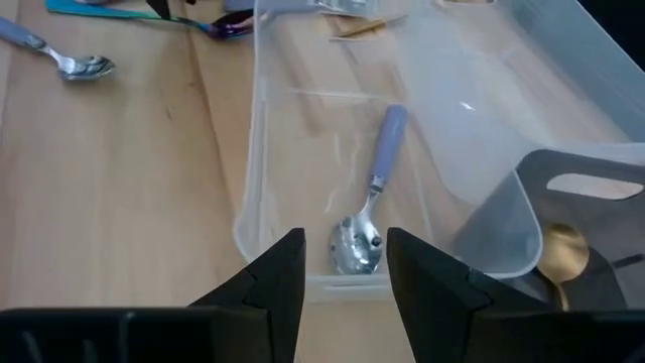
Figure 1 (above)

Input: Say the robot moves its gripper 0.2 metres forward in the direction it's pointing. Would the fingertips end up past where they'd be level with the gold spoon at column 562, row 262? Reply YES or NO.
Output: YES.
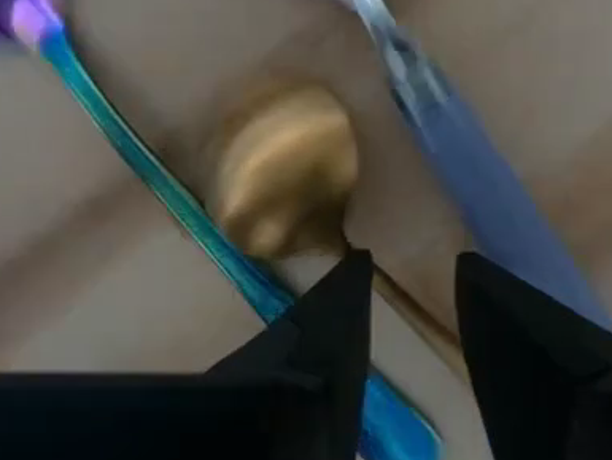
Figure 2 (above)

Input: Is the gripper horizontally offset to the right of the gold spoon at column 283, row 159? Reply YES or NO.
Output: YES.
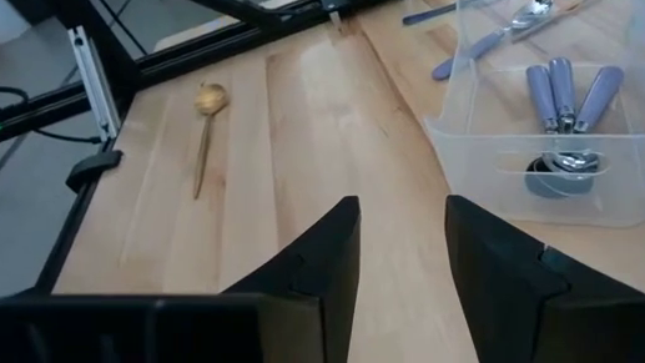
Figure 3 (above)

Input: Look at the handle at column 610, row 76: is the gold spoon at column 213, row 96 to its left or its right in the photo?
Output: left
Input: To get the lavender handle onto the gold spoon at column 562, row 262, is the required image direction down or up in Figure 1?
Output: down
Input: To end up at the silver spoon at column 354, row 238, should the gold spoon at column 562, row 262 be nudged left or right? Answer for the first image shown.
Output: left
